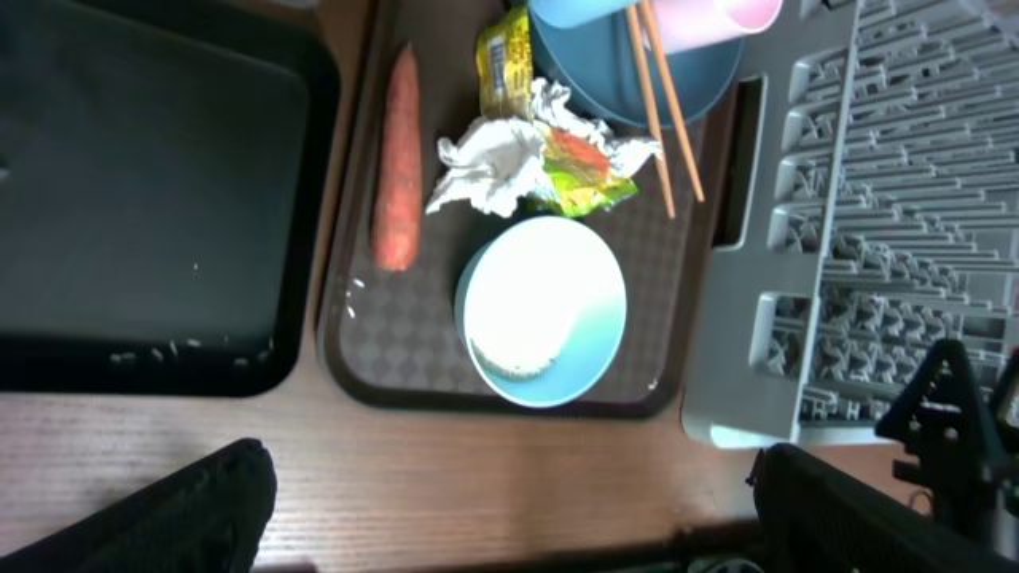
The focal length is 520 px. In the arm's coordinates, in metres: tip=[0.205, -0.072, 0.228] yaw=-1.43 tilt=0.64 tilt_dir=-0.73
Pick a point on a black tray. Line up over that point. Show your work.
Black tray: pixel (144, 190)
Spot straight below the gripper: (308, 323)
Gap right in the picture ≈ -0.078 m
Gap up in the picture ≈ 0.072 m
Picture right, in the arm's axes = (cos(yaw), sin(yaw)) = (cos(-1.43), sin(-1.43)) = (0.140, -0.990)
Picture up, in the arm's axes = (-sin(yaw), cos(yaw)) = (0.990, 0.140)
Move = gap right × picture right + gap up × picture up = -0.078 × (0.140, -0.990) + 0.072 × (0.990, 0.140) = (0.060, 0.087) m
Target = tip + move = (0.205, -0.072) + (0.060, 0.087) = (0.265, 0.015) m
Length of the move = √(0.060² + 0.087²) = 0.106 m
Lined up to begin with (within 0.02 m)? 0.106 ≥ 0.02, so no
